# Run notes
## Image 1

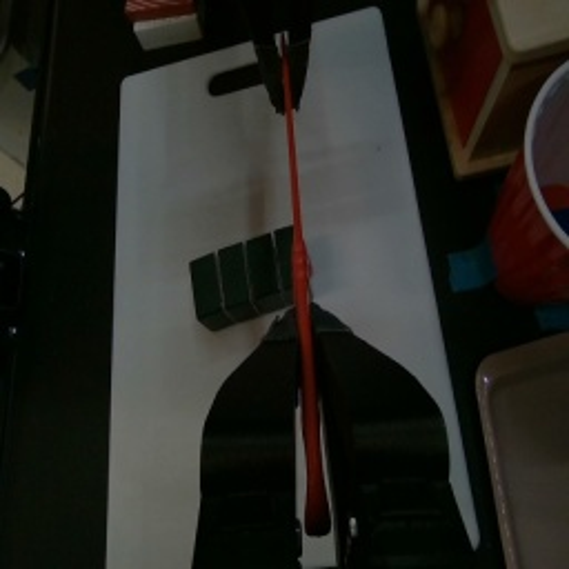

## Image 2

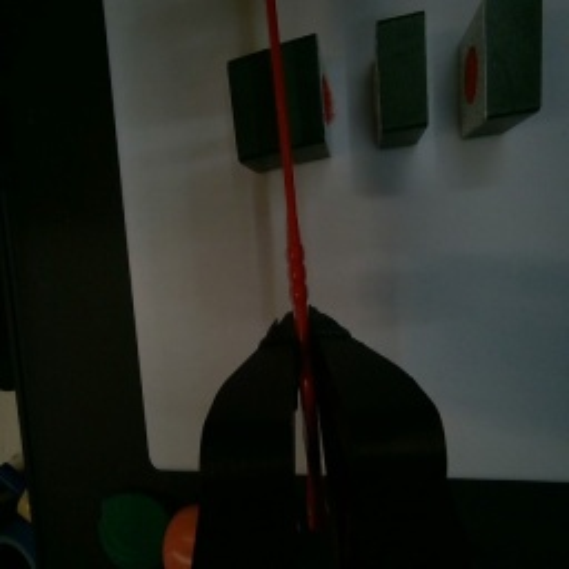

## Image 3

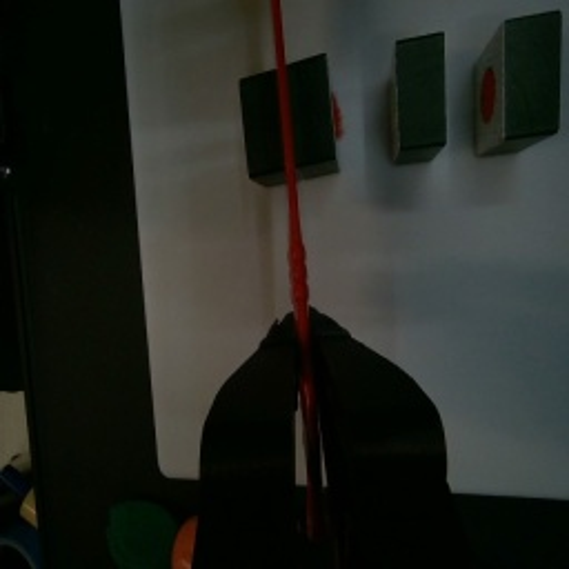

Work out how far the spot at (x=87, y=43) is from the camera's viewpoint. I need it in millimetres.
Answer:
234
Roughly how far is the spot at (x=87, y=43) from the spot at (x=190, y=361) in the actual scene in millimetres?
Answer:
176
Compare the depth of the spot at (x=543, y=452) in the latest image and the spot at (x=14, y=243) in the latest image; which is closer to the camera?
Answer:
spot at (x=543, y=452) in the latest image
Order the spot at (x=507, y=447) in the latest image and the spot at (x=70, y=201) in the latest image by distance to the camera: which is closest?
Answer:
spot at (x=507, y=447) in the latest image
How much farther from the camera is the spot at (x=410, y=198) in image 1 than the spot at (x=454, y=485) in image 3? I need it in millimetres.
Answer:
102
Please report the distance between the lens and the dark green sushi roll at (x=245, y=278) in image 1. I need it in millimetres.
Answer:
264
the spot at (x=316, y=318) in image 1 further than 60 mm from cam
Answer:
yes
